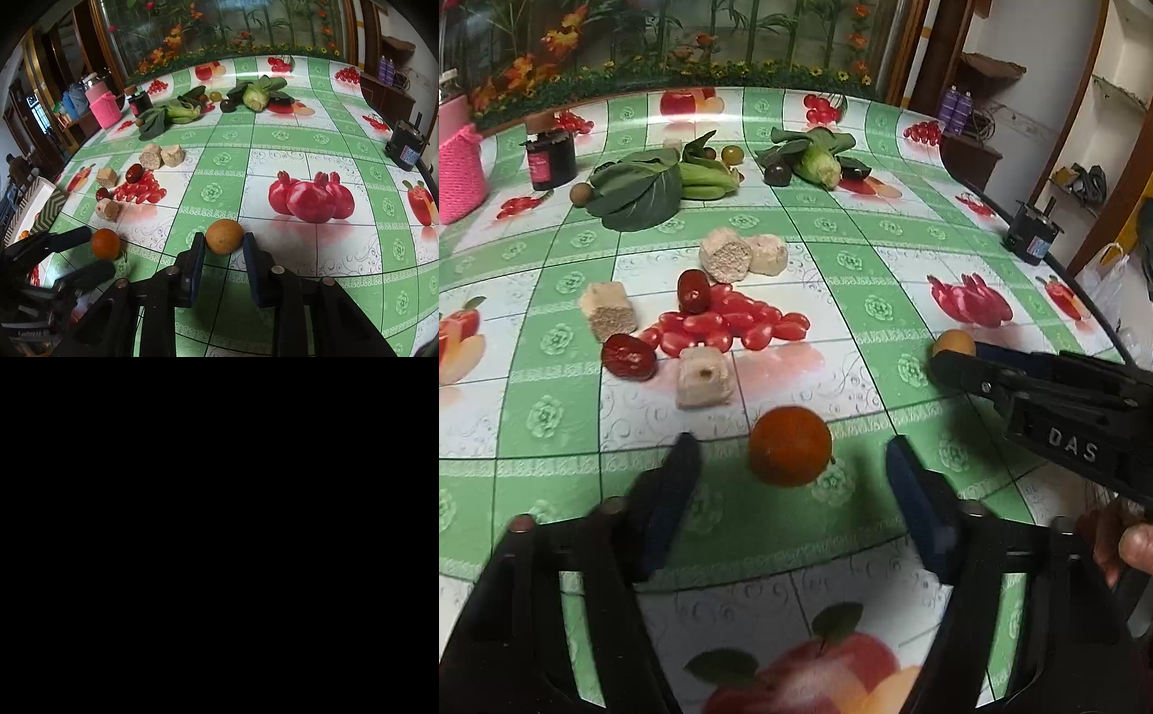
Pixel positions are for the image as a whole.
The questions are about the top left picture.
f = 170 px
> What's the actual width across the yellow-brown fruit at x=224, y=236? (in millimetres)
27 millimetres
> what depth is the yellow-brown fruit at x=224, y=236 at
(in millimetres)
111 millimetres
